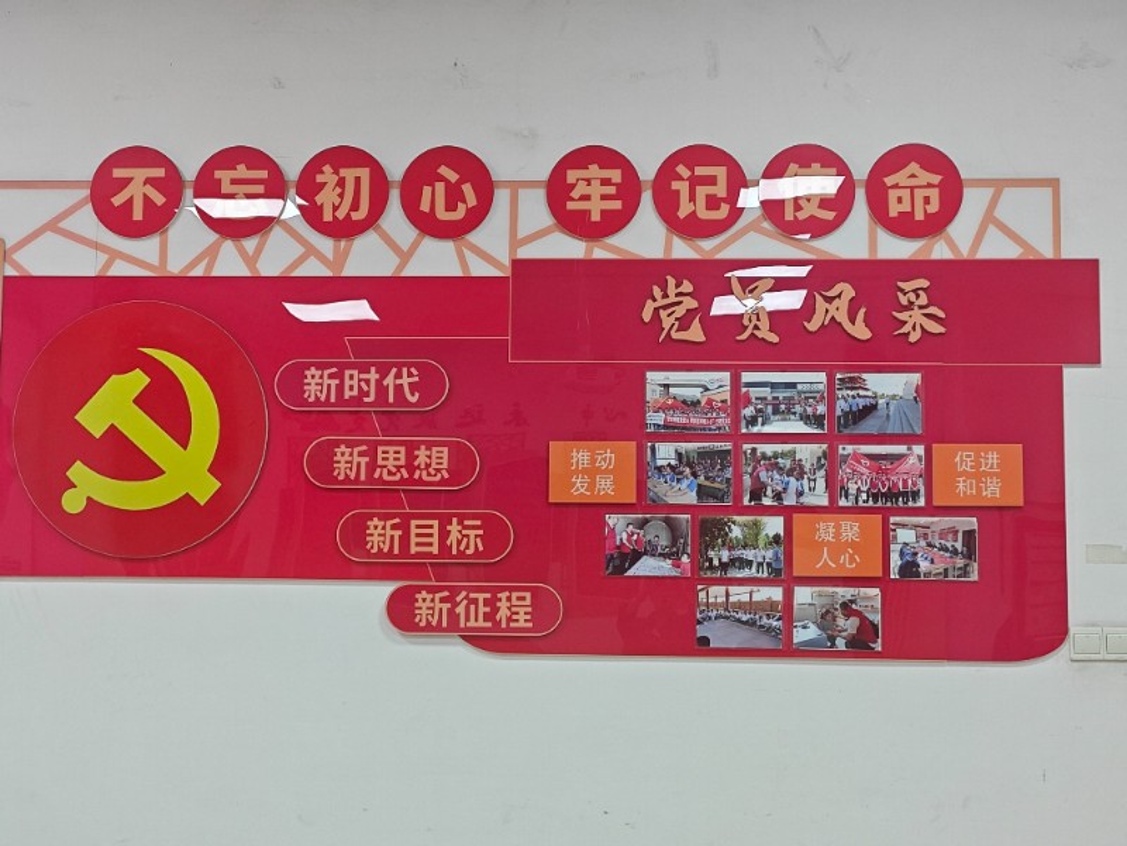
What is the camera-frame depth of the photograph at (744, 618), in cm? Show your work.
Edges: (696, 617), (782, 617)
Actual size across the view: about 23.1 cm
Size in pixels = 782 - 696 = 86 px
Focal length: about 750 px
Depth = focal length * actual size / size in pixels = 750 * 23.1 / 86 = 201.5 cm
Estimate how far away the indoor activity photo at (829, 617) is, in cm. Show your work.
Edges: (793, 619), (880, 619)
Actual size across the view: about 23.5 cm
Size in pixels = 880 - 793 = 87 px
Depth = focal length * actual size / size in pixels = 750 * 23.5 / 87 = 202.6 cm
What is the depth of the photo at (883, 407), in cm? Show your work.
Edges: (835, 403), (921, 403)
Actual size across the view: about 23.3 cm
Size in pixels = 921 - 835 = 86 px
Depth = focal length * actual size / size in pixels = 750 * 23.3 / 86 = 203.2 cm
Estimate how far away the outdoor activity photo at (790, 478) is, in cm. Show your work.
Edges: (743, 471), (828, 471)
Actual size across the view: about 22.9 cm
Size in pixels = 828 - 743 = 85 px
Depth = focal length * actual size / size in pixels = 750 * 22.9 / 85 = 202.1 cm
